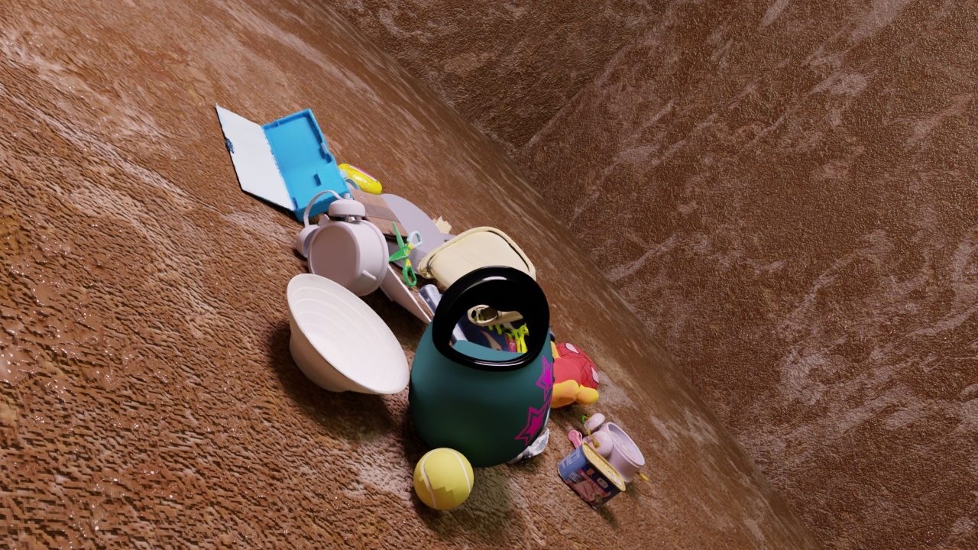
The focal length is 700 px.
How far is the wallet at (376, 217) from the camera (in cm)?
117.9
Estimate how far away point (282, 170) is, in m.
1.071
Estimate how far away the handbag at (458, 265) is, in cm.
122.3
